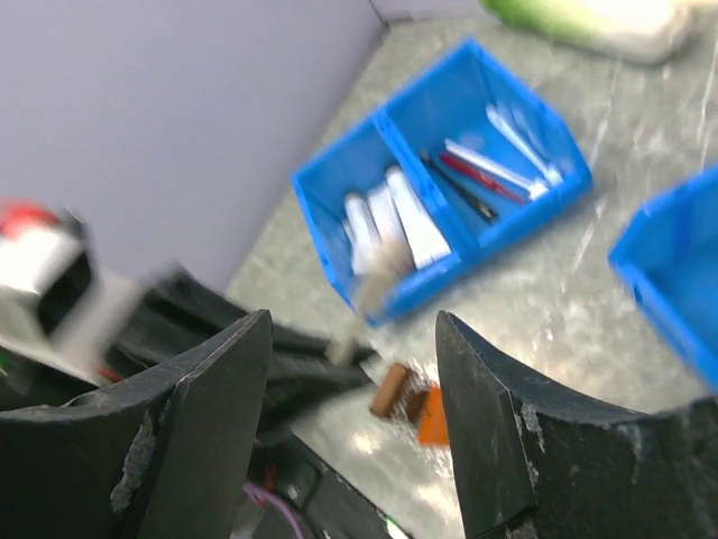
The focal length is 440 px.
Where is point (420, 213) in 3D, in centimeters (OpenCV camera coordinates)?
(7.2, -7.2, 60.5)

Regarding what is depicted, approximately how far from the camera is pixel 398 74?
0.791 metres

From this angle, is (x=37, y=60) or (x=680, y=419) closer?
(x=680, y=419)

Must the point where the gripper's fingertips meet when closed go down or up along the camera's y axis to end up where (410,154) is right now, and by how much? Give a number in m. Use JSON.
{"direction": "up", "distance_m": 0.154}

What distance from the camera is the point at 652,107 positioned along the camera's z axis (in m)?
0.521

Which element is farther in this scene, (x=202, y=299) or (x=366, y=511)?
(x=366, y=511)

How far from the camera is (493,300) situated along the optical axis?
0.522m

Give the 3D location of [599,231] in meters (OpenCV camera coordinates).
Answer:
(0.261, -0.039, 0.492)

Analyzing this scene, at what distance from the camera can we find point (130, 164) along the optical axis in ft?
2.082

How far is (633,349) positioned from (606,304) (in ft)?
0.170

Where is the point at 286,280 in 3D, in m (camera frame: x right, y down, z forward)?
(-0.130, 0.021, 0.714)

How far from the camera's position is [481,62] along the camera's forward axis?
1.802 ft

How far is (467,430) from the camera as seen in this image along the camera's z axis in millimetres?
99

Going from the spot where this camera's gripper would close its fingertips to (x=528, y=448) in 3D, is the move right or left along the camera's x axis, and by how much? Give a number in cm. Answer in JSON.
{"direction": "right", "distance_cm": 2.8}

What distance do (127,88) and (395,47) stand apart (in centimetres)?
47.5

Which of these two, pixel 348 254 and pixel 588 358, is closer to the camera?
pixel 588 358

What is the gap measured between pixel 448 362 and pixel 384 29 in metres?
0.934

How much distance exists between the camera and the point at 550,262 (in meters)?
0.506

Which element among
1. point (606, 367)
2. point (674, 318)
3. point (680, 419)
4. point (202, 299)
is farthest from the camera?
point (606, 367)

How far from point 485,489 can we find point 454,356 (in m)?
0.034

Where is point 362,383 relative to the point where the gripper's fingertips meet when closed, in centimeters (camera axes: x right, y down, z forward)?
(0.3, 4.3, 8.4)

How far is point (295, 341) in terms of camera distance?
0.775ft

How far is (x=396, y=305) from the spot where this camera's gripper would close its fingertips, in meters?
0.388

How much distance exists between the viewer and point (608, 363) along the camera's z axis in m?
0.434

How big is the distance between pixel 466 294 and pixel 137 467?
504 millimetres

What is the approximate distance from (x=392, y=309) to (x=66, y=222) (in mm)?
378

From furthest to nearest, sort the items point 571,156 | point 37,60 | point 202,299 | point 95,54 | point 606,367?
point 95,54 > point 37,60 > point 571,156 > point 606,367 > point 202,299
